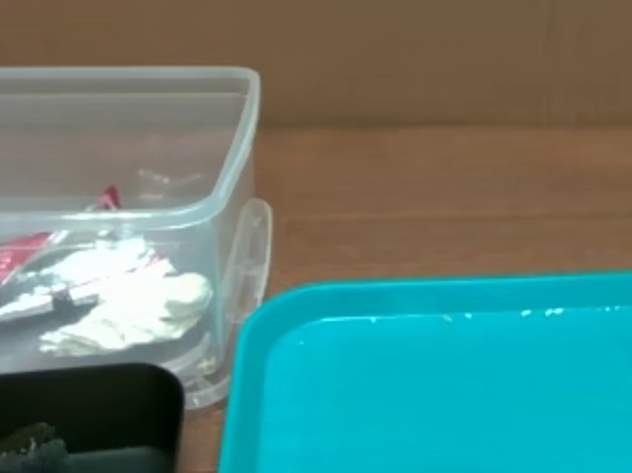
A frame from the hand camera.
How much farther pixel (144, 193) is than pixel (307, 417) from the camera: 0.15 m.
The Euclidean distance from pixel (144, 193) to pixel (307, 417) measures 0.22 m.
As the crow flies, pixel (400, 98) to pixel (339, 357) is 0.31 m.
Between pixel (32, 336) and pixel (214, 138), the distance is 0.16 m.
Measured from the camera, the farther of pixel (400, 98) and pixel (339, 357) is pixel (400, 98).
